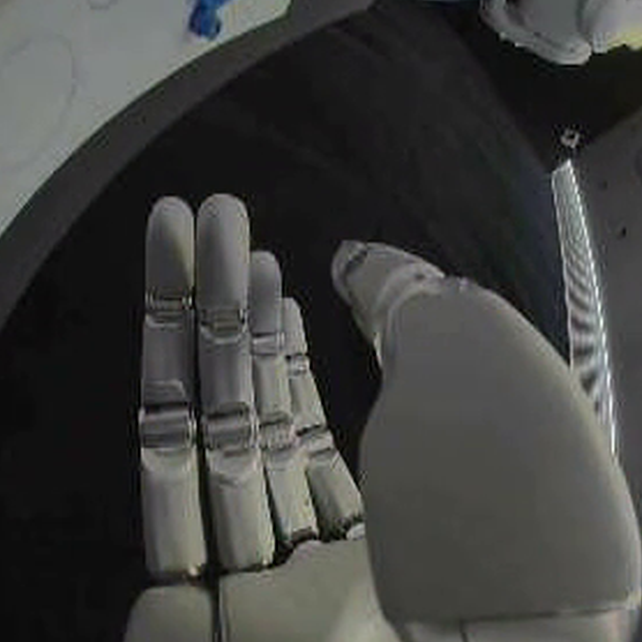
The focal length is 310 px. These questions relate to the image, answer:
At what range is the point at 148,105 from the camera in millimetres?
242

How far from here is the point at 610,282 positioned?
1201 mm

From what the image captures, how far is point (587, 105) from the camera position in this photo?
1694mm

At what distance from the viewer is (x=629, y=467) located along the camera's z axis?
2.506ft

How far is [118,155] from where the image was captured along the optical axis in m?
0.244
